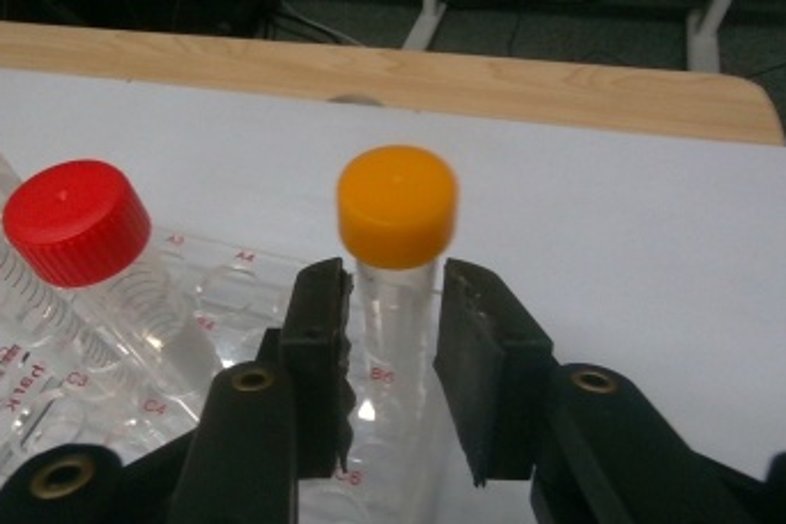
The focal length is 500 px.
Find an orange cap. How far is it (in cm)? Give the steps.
Location: (396, 182)
Edge pixels: (338, 206), (456, 206)
Apparent span = 456 - 338 = 118 px
Real span ≈ 1.9 cm
Distance = focal length * real span / apparent span = 500 * 1.9 / 118 = 8.1 cm
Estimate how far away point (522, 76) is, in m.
0.334
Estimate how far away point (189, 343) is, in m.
0.112
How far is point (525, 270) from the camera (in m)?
0.217
